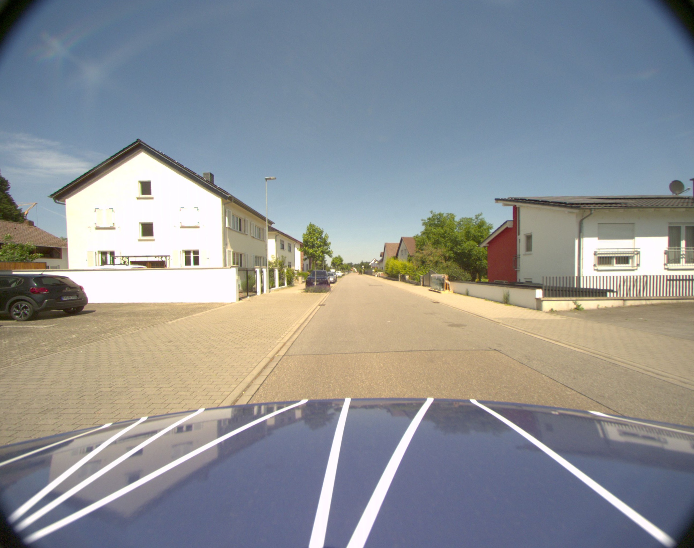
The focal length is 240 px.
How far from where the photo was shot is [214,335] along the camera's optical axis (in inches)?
255

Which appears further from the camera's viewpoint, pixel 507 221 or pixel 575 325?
pixel 507 221

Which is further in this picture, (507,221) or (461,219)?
(461,219)

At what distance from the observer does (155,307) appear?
1143 centimetres

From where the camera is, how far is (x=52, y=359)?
4.75m

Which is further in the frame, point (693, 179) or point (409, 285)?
point (409, 285)

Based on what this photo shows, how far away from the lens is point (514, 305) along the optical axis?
10.4 metres

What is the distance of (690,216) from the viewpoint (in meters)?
11.7

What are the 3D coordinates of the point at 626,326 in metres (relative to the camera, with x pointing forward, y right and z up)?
(6.91, 7.87, -1.40)

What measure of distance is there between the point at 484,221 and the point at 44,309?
124 ft

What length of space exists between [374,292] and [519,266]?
9826 mm

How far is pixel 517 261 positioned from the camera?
1644 cm

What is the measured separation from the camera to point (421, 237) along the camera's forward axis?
34597 mm

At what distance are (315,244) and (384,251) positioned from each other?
5825 cm

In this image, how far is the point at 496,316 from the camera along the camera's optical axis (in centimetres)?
865

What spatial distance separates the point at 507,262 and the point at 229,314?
17997 millimetres

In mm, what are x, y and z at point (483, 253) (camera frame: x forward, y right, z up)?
(32105, 17787, 3034)

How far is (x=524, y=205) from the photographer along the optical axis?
48.1ft

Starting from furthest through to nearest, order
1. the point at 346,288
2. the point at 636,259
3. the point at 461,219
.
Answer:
the point at 461,219
the point at 346,288
the point at 636,259

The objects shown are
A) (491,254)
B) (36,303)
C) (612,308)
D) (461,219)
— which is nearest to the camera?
(36,303)

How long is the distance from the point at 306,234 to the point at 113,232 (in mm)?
12967

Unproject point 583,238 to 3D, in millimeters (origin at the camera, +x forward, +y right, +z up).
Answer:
(11662, 11249, 1839)

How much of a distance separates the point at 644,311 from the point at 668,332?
3.03 metres
